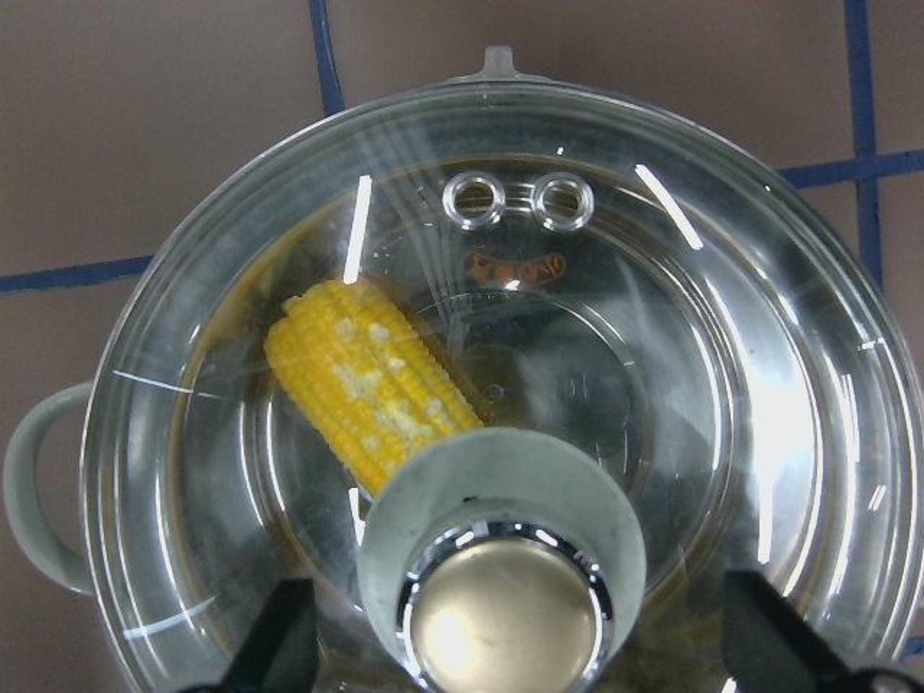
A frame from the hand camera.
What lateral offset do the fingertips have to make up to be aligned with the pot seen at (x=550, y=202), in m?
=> Estimate: 0.015 metres right.
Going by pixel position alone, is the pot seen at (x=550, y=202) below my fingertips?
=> No.
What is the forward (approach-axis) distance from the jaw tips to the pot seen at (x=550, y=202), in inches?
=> Around 2.5 inches to go.
